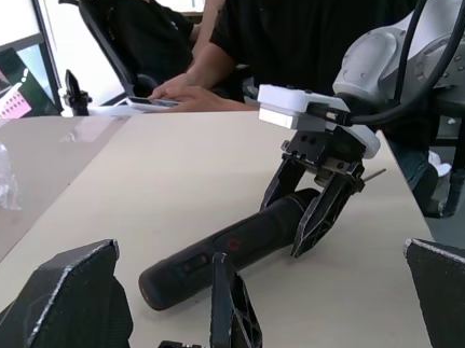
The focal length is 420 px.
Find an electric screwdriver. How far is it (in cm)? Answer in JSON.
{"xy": [178, 277], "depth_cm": 29.3}
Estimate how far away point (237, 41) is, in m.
1.014
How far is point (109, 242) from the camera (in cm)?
9.9
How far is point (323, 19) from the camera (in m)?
0.865
